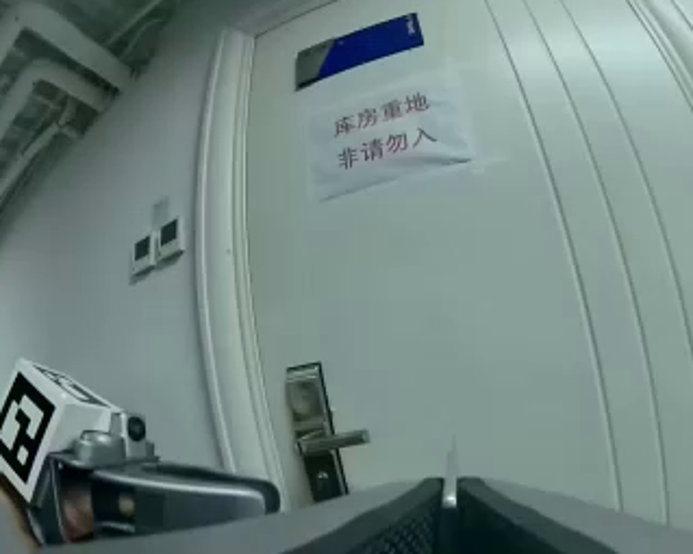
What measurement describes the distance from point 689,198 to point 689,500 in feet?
1.64

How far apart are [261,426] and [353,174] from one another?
500 millimetres

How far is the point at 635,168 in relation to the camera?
0.39 metres

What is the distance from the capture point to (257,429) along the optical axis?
0.61 metres

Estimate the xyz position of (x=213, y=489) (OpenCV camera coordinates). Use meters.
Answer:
(-0.079, 0.110, 0.161)

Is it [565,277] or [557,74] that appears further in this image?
[557,74]

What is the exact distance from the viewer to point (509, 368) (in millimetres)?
429

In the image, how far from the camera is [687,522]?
0.23 m

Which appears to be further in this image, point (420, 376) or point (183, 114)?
point (183, 114)

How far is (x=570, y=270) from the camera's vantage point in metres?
0.41

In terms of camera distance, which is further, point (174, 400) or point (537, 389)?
point (174, 400)

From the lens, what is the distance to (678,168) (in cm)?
35.0

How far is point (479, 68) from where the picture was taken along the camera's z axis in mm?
557

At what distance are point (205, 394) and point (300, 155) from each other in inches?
20.55

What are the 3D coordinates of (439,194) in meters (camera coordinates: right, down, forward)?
(0.150, -0.142, 0.538)

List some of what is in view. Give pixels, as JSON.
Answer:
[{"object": "plate", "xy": [309, 433]}, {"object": "blade", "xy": [448, 492]}]

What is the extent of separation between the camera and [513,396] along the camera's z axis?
1.369 ft

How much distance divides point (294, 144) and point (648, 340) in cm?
75.1
